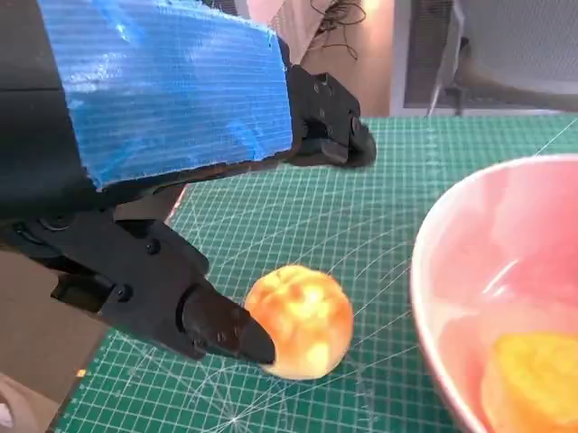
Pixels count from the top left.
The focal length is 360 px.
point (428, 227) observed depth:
19 cm.
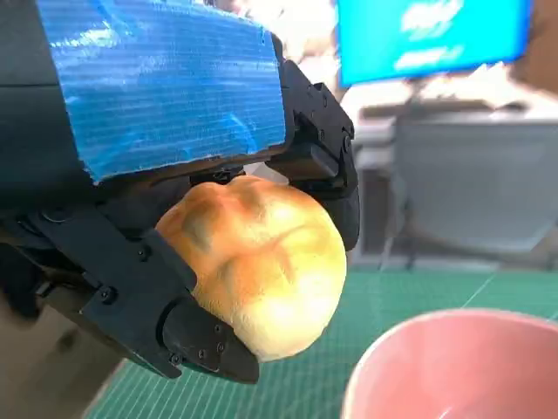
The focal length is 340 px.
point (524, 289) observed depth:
40 cm.
